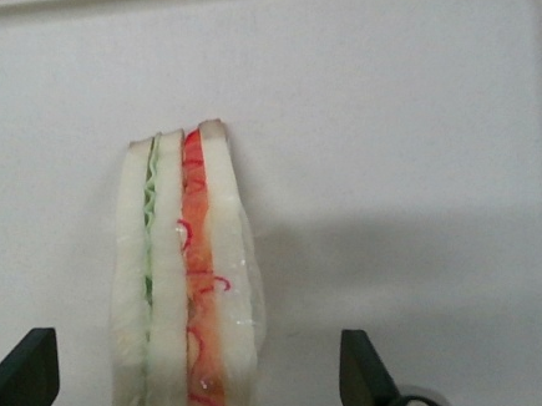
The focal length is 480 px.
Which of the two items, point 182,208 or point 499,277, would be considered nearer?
point 182,208

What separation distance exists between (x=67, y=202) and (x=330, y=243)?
128mm

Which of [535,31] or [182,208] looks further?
[535,31]

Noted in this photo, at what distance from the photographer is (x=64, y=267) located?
230mm

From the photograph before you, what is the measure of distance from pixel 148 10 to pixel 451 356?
0.727 ft

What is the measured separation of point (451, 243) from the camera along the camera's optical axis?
23.9 centimetres

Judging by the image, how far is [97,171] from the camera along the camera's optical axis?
0.23 metres

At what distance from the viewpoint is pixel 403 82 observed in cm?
22.9

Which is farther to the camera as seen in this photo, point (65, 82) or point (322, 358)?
point (322, 358)

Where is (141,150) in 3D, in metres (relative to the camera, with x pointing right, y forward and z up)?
(-0.056, 0.206, 0.023)

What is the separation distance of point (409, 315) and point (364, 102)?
10.5 centimetres

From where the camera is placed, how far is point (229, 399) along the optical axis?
0.15m

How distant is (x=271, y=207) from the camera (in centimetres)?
23.2

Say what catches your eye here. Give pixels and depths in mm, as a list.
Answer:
- sandwich (187, 302): 161 mm

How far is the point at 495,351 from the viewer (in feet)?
0.81

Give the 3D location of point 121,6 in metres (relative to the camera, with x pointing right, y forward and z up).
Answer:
(-0.070, 0.219, 0.092)

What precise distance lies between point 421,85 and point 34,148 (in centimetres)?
18.7

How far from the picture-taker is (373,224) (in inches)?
9.28
